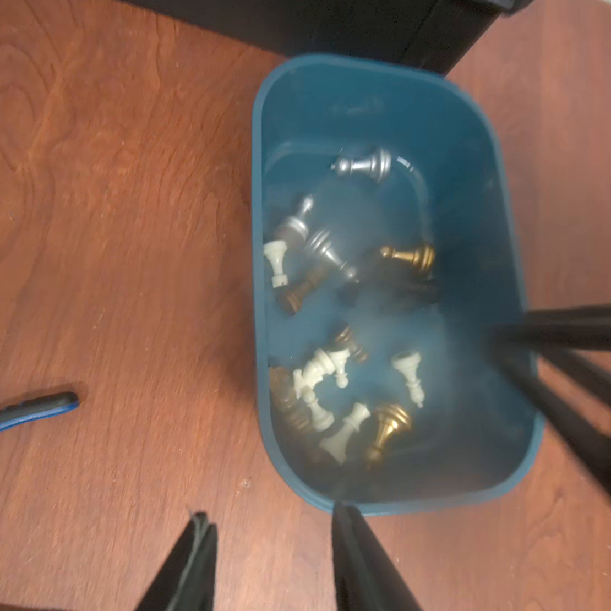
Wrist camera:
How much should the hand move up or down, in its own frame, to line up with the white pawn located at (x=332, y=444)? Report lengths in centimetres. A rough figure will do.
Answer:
It's 9 cm down in the gripper's frame.
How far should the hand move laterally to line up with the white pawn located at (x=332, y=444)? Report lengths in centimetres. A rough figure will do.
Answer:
About 3 cm to the right.
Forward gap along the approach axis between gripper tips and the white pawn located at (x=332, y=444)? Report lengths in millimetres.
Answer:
Close to 108 mm.
